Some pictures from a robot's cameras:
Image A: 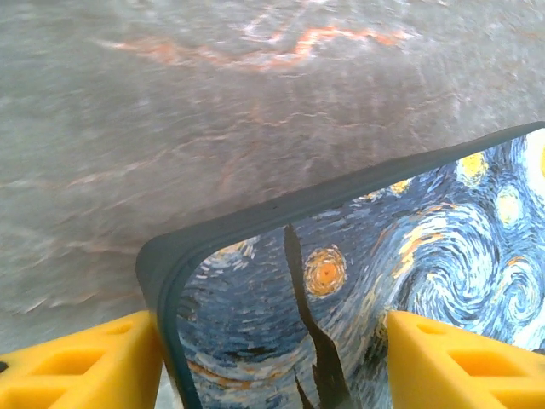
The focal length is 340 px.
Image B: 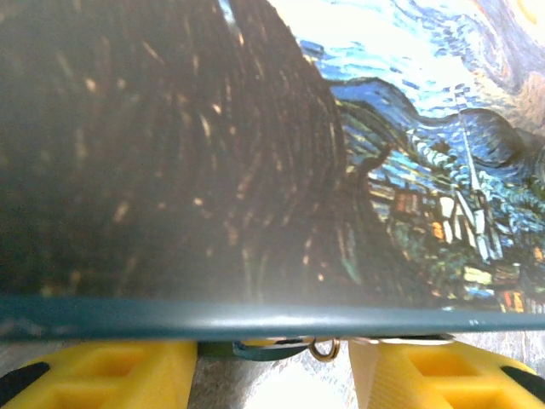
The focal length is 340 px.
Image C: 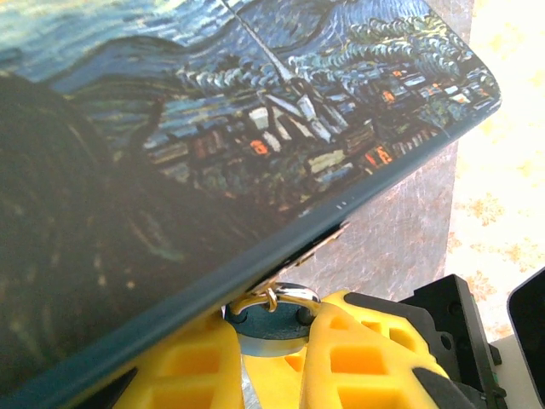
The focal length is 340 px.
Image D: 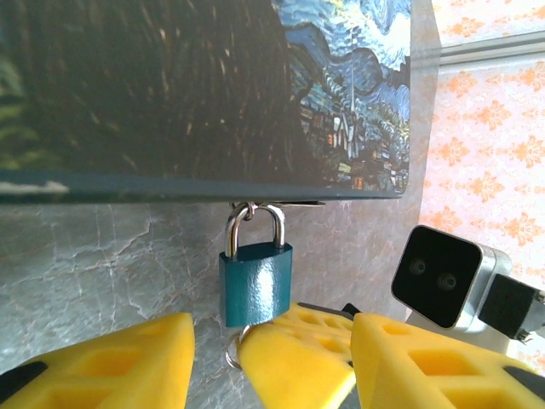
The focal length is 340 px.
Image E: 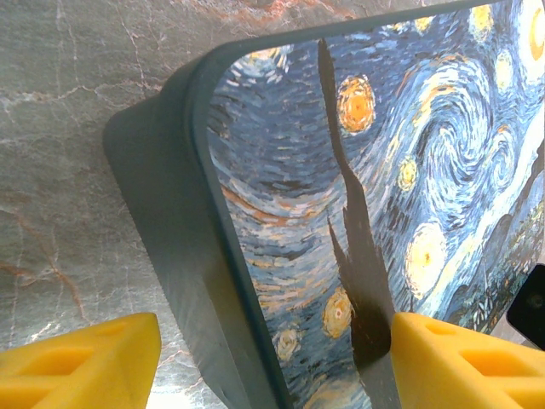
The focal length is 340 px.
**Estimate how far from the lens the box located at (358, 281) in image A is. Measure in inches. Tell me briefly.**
Close to 3.5 inches.

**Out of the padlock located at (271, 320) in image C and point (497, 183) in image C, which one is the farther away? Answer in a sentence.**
Point (497, 183) in image C is the more distant one.

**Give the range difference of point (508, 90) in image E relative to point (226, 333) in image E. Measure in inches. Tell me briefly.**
Roughly 1.7 inches farther from the camera.

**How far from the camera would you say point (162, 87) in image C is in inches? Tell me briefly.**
Roughly 2.4 inches from the viewpoint.

